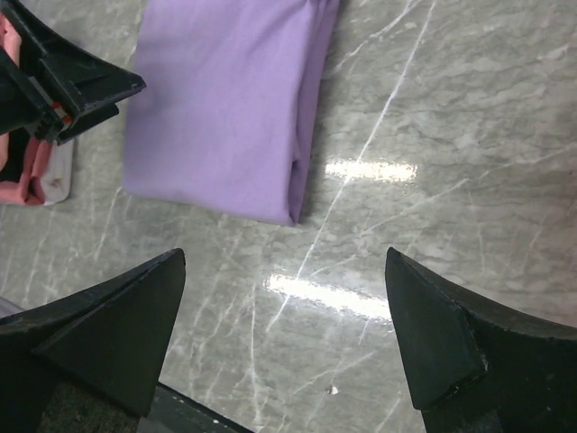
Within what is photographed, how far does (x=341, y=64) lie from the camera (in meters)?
0.32

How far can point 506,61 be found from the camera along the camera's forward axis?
0.825ft

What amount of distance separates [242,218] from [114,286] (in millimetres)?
264

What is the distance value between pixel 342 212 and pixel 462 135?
0.11 metres

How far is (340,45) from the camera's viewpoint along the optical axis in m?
0.32

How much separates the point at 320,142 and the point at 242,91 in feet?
0.29

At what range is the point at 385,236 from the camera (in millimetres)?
291

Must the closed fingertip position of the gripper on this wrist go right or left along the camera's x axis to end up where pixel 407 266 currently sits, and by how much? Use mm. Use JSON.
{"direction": "right", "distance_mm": 43}

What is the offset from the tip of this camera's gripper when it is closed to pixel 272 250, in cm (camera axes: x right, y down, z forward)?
(-1.7, 1.6, 19.6)

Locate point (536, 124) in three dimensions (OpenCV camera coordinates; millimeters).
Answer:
(166, -62, 241)

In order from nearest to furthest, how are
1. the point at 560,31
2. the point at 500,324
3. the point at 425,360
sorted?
the point at 500,324
the point at 425,360
the point at 560,31

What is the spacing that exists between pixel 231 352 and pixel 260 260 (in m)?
0.10

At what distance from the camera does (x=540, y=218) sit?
9.39 inches

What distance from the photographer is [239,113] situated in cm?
33.5

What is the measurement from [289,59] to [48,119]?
8.87 inches

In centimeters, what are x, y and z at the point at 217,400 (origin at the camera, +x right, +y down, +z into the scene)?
(-8.3, 19.7, 37.4)

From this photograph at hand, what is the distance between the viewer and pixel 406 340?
119 mm

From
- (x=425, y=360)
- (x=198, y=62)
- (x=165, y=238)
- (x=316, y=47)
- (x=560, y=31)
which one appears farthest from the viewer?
(x=165, y=238)

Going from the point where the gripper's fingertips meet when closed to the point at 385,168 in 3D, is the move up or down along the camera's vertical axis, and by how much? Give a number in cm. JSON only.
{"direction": "up", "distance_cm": 5.7}

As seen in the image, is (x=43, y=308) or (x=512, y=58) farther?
(x=512, y=58)

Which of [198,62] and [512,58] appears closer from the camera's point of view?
[512,58]

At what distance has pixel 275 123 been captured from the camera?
311 millimetres

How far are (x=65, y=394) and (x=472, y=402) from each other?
0.09 m

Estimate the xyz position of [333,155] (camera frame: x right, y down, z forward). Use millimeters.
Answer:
(34, -53, 316)

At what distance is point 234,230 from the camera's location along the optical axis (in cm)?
36.8

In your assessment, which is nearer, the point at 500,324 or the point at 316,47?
the point at 500,324

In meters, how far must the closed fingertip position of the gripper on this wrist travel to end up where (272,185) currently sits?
0.17
